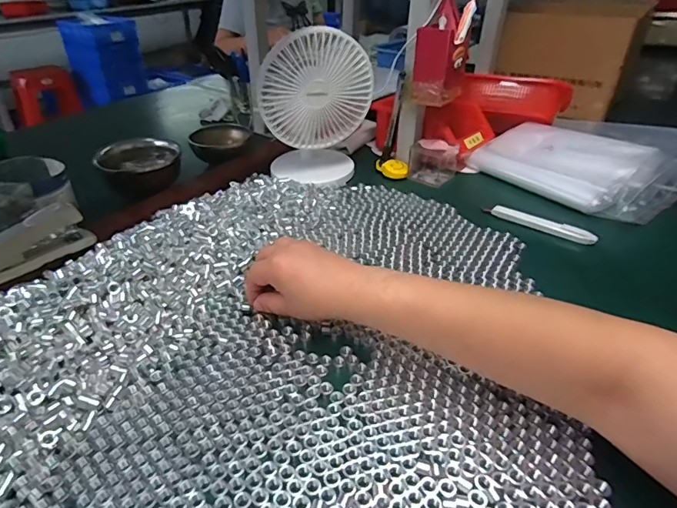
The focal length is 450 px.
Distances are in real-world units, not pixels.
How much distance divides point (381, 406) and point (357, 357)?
0.176ft

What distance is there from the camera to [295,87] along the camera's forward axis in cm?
61.3

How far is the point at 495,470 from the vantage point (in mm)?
322

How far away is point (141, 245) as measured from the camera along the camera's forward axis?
1.522 ft

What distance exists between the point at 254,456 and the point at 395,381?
0.131 meters

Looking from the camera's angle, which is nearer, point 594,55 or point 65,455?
point 65,455

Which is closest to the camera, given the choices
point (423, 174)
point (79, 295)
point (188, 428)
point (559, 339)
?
point (559, 339)

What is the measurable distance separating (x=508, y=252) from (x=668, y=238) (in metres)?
0.207

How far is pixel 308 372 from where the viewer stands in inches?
15.41

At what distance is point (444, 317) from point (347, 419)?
0.110 metres

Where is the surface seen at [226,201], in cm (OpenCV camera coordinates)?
(-15.0, -7.0, 58.4)

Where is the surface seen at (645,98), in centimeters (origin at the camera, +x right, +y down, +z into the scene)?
(103.8, -52.7, 160.6)

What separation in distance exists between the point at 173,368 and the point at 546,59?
2.929ft

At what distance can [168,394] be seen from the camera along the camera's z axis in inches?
14.55

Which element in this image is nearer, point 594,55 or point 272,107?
point 272,107

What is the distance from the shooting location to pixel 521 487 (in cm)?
31.3

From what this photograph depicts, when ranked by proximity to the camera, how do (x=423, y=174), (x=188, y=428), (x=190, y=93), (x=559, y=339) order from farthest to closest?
(x=190, y=93)
(x=423, y=174)
(x=188, y=428)
(x=559, y=339)

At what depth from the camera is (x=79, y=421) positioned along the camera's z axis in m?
0.343

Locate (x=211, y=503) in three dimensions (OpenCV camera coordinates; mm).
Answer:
(-87, 170, 298)

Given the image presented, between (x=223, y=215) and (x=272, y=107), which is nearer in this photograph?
(x=223, y=215)

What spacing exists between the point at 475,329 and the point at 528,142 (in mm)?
509

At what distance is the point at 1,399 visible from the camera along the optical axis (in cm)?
33.4

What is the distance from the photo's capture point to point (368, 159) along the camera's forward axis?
30.78 inches
